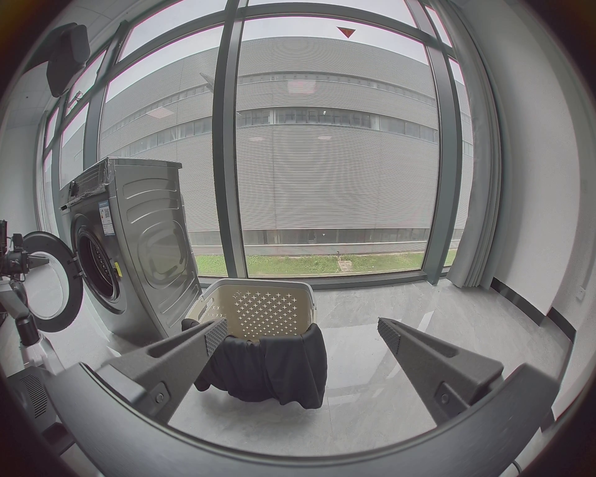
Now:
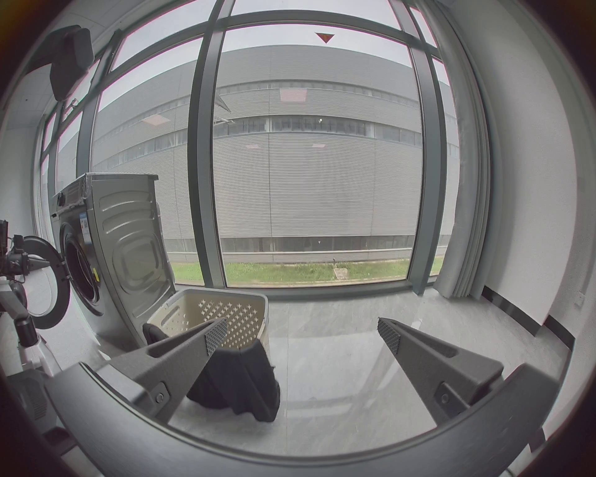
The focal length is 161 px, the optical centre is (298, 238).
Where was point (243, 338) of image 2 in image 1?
[278, 328]
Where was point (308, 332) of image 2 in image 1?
[335, 320]
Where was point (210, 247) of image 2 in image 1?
[235, 238]
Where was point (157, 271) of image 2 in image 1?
[181, 264]
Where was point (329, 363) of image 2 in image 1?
[360, 348]
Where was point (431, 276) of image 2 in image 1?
[445, 267]
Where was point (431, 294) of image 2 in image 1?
[445, 283]
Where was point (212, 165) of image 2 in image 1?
[235, 155]
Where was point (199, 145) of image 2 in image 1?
[225, 133]
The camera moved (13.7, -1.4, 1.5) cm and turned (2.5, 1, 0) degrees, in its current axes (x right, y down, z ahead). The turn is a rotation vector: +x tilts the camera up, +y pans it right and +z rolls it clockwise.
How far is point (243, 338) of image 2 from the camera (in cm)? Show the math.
In image 1: (278, 328)
Lens distortion: too large to triangulate
Depth by eye ≈ 60.9 cm
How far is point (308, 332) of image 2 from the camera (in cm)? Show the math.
In image 1: (335, 320)
Lens distortion: too large to triangulate
Depth by eye ≈ 78.4 cm
